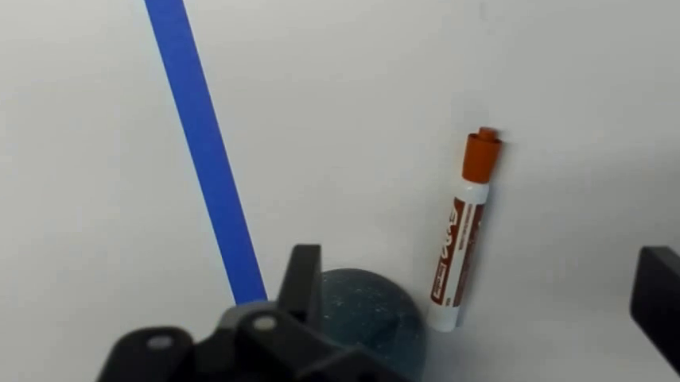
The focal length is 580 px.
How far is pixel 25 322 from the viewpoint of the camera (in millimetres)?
450

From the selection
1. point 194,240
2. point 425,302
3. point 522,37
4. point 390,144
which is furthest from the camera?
point 194,240

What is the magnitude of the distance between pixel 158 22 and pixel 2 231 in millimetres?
202

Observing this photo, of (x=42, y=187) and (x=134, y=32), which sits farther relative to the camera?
(x=42, y=187)

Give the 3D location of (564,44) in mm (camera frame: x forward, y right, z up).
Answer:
(293, 114, 75)

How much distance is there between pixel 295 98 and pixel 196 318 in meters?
0.174

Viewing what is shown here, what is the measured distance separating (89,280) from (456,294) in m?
0.260

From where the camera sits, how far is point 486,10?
298mm

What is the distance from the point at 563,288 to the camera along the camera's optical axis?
335mm

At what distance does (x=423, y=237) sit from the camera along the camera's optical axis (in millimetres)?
347

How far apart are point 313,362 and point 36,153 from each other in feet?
1.195

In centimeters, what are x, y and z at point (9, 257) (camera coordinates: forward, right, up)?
(43.4, -24.0, -4.9)

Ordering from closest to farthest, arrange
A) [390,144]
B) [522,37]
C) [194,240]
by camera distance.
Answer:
[522,37]
[390,144]
[194,240]

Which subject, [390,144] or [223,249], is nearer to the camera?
[390,144]

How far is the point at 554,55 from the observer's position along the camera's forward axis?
29.6 cm

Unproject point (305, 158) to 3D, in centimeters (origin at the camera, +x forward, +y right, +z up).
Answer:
(35.2, -2.0, 1.9)

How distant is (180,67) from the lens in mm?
354

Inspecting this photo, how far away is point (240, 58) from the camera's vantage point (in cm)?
34.3

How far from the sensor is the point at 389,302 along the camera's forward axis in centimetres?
34.6

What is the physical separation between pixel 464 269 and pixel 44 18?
0.295 metres

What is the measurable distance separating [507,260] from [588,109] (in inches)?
3.81

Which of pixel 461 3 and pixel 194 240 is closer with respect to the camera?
pixel 461 3

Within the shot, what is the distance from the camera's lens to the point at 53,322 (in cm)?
44.2
